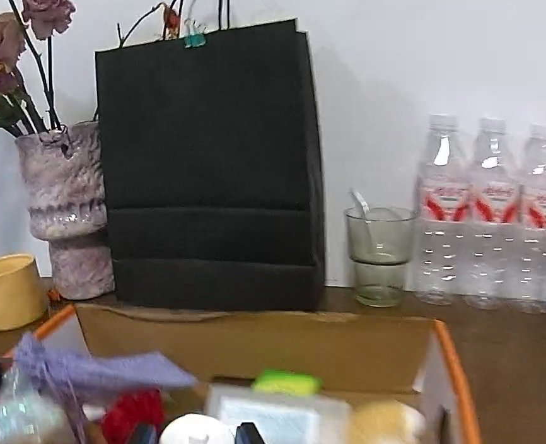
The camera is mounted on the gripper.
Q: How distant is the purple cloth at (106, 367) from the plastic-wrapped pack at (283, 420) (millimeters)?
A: 142 mm.
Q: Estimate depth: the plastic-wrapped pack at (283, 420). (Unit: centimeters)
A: 24.5 cm.
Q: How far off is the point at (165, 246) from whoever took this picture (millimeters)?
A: 548 mm.
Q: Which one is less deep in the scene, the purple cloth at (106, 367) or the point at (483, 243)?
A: The purple cloth at (106, 367).
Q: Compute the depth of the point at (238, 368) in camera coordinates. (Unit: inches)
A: 15.5 in.
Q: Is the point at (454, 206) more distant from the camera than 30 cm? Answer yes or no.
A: Yes.
